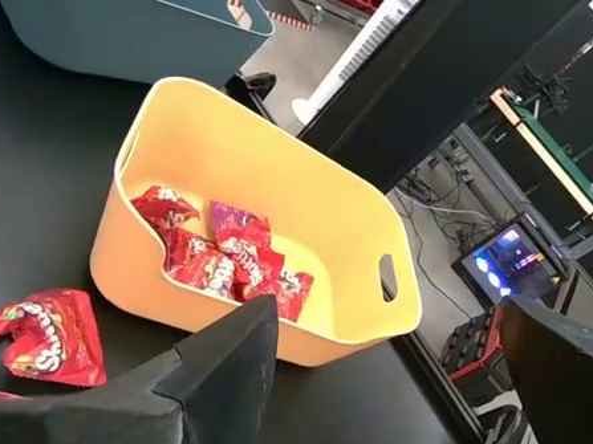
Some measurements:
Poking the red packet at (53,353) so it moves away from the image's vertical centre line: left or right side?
Right
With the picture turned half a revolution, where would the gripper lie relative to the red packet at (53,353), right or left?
Left
